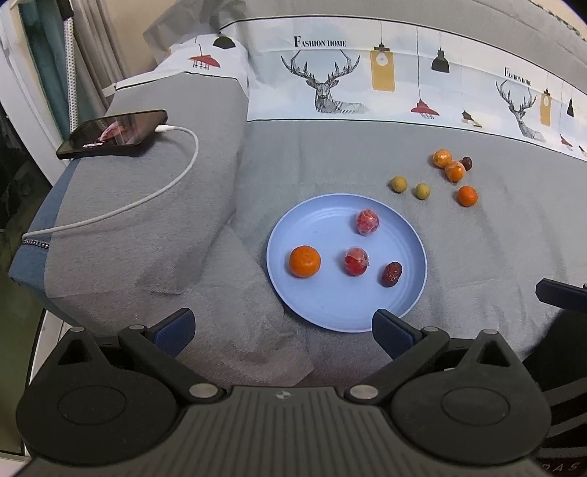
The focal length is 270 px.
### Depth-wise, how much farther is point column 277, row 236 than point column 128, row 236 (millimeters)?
136 millimeters

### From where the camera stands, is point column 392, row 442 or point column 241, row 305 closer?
point column 392, row 442

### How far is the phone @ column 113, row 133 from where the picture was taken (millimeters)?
259 millimeters

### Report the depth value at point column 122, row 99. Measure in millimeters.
342 millimeters

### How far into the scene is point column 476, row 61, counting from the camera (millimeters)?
475 millimeters

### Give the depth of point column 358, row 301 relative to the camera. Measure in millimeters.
306 millimeters

